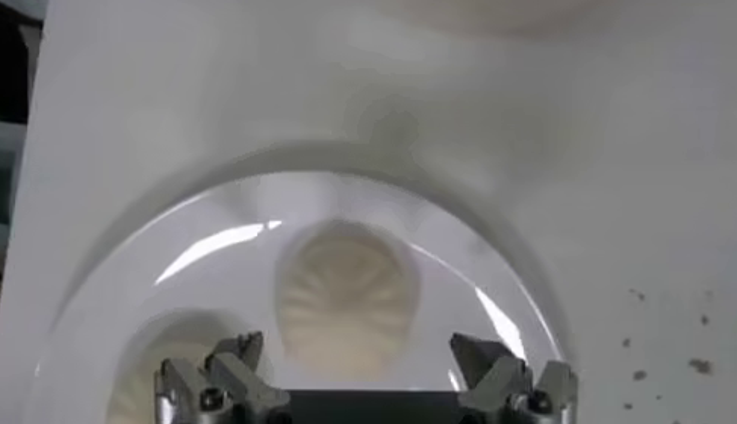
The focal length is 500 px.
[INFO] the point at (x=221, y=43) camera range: 0.318 meters.
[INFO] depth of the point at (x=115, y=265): 0.270 meters.
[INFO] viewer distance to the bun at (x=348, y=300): 0.299 meters.
